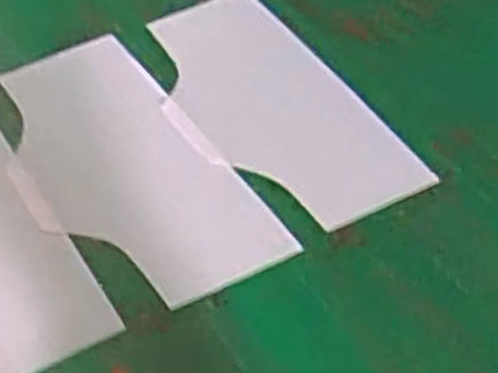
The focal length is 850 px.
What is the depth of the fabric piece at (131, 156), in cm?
74.7
